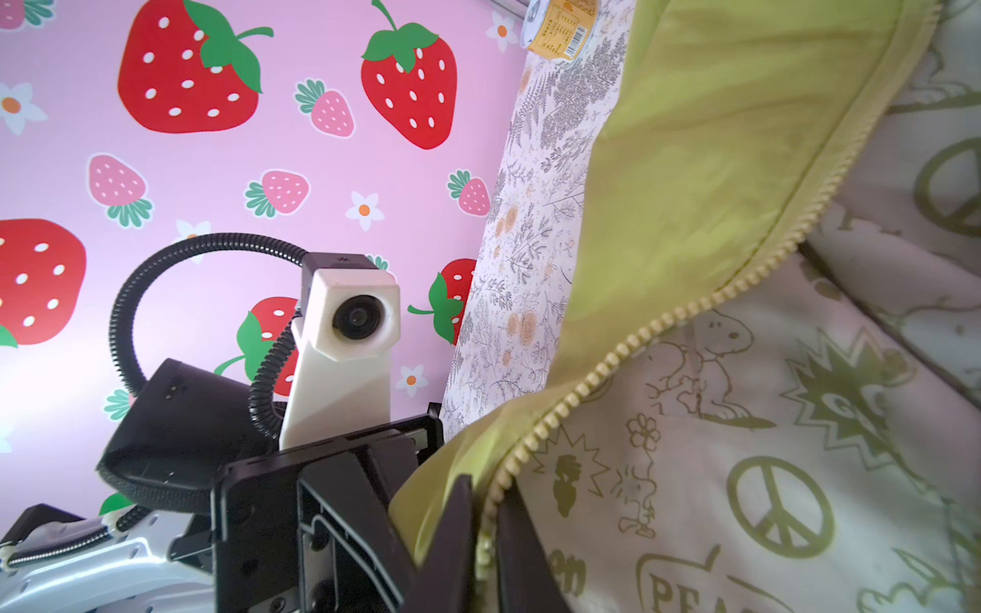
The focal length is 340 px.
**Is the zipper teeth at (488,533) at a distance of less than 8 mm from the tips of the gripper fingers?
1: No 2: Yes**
1: No

